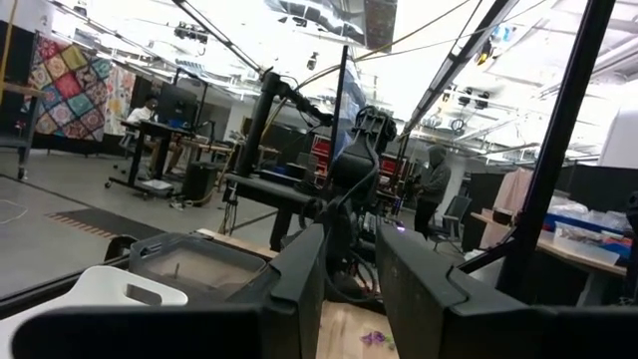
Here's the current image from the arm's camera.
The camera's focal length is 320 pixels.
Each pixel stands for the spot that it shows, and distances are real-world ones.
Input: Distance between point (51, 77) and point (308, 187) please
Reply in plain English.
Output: Straight-line distance, point (51, 77) to point (308, 187): 551 cm.
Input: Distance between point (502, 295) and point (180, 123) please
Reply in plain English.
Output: Straight-line distance, point (502, 295) to point (180, 123): 470 cm.
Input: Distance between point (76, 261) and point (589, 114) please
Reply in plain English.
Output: Straight-line distance, point (76, 261) to point (589, 114): 519 cm.
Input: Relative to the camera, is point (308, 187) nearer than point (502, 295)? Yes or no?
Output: no
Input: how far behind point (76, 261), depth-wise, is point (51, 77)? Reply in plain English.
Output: Measured from the camera, point (51, 77) sits behind point (76, 261) by 256 cm.
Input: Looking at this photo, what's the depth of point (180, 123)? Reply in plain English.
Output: The depth at point (180, 123) is 428 cm.
